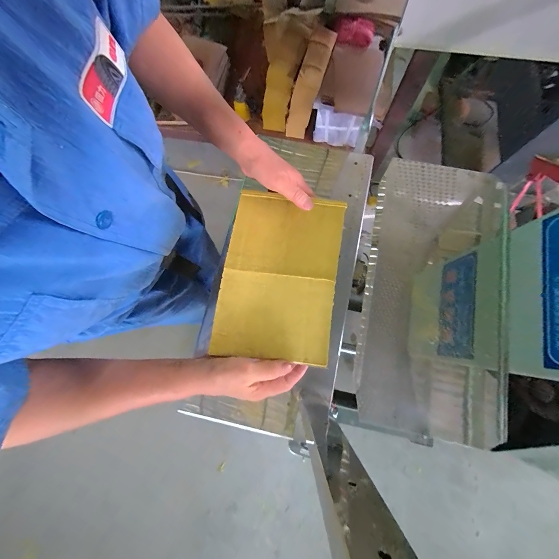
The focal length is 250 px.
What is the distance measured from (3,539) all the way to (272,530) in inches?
49.44

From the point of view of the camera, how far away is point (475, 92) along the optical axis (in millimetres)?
1226

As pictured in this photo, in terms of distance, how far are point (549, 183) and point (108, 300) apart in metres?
1.502

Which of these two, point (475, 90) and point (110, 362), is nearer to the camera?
point (110, 362)

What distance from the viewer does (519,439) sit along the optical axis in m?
0.490

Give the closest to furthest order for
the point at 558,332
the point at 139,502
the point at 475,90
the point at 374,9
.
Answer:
the point at 558,332, the point at 374,9, the point at 475,90, the point at 139,502

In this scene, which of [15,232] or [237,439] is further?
[237,439]

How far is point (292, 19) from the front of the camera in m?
0.908

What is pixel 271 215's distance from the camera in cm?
38.8

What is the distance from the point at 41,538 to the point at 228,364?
68.37 inches

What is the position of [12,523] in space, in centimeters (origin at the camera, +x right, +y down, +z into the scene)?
(-127.4, 116.4, 120.7)

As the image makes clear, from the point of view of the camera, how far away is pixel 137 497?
1.377 metres

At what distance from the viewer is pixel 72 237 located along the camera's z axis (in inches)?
7.82

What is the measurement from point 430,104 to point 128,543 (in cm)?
270.9

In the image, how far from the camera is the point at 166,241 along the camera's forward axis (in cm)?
28.2

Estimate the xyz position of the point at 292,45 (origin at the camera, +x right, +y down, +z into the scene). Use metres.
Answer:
(0.044, -0.826, 0.893)

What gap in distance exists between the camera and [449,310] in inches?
24.44

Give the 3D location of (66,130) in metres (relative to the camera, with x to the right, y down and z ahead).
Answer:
(-0.144, -0.100, 0.170)

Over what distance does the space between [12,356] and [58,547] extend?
1.703 metres

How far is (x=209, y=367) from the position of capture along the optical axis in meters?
0.324

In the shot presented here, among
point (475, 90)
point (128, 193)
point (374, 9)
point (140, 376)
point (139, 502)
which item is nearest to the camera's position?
point (128, 193)

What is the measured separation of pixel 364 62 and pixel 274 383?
3.511 ft

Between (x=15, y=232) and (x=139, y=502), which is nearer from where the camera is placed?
(x=15, y=232)
